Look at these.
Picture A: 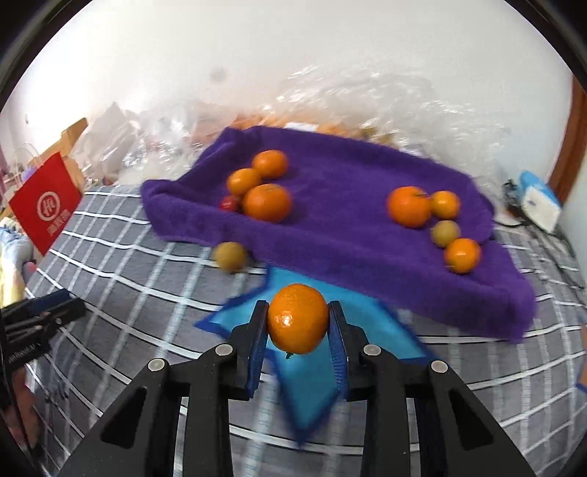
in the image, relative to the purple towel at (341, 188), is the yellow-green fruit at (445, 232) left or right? right
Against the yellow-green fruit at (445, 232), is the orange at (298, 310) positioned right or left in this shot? left
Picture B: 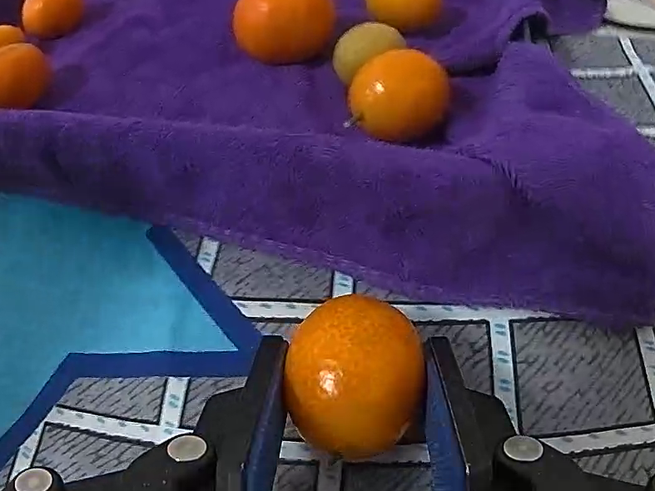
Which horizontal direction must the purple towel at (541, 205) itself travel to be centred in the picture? left
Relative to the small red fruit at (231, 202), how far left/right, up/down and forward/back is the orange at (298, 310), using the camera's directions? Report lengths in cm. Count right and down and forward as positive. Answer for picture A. 6.1, 7.1, -10.0
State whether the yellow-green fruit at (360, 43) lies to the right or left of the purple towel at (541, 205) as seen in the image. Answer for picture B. left
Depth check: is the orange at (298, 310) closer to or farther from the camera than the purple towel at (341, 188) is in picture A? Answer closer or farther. closer
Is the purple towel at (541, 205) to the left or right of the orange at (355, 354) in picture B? right
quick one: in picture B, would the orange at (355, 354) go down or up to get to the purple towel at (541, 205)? up
